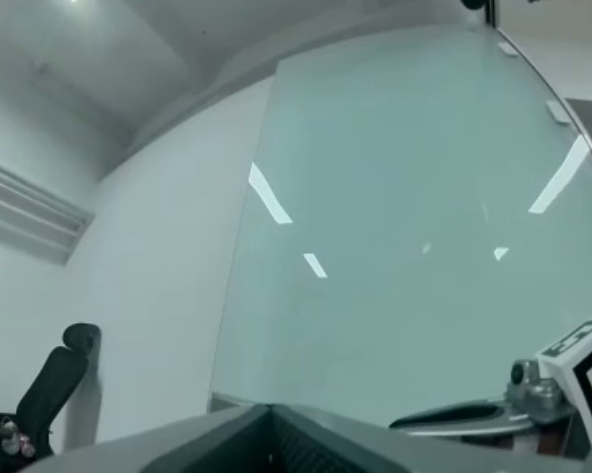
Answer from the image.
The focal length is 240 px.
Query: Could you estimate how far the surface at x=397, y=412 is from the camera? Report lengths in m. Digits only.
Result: 0.310
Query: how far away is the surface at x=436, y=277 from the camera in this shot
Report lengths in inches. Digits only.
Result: 15.3
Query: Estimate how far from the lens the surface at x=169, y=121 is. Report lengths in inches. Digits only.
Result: 83.1
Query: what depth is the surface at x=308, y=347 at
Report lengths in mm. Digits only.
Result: 427
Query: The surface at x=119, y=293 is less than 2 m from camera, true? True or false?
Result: true
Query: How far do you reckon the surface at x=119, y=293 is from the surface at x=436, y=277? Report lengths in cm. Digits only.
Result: 127.9
